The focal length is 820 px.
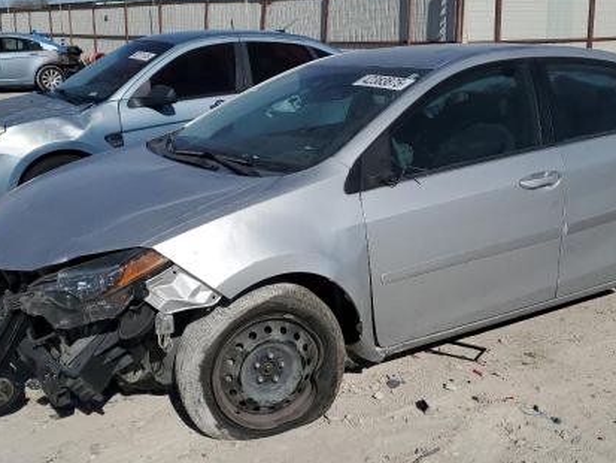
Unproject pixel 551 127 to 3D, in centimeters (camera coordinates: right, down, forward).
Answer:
(125, -53, 421)

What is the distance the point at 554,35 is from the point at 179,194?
56.2ft

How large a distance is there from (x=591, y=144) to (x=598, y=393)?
1301mm

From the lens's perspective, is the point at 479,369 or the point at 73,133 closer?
the point at 479,369

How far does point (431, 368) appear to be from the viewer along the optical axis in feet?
14.0

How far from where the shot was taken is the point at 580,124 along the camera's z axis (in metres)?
4.34

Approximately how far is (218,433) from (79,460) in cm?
58

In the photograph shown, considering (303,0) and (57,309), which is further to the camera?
(303,0)

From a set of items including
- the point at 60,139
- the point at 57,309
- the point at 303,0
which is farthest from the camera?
the point at 303,0

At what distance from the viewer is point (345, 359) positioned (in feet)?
12.2

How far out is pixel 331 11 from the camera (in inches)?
800

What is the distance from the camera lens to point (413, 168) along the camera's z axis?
149 inches

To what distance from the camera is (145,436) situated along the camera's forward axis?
363cm

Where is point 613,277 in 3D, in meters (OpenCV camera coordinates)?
(1.72, 0.26, 4.56)

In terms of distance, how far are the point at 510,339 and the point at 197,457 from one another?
6.57 feet

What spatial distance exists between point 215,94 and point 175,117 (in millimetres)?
443

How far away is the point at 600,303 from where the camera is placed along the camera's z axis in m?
5.13

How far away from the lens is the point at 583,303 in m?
5.14

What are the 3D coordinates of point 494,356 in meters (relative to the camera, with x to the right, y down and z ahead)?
(1.00, 0.67, 4.38)

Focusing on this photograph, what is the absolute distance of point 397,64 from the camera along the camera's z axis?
4203 mm

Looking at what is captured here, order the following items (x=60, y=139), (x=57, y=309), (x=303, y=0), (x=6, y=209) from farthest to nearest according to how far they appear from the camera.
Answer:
(x=303, y=0) → (x=60, y=139) → (x=6, y=209) → (x=57, y=309)

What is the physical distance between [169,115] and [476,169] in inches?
139

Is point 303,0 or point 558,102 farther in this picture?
point 303,0
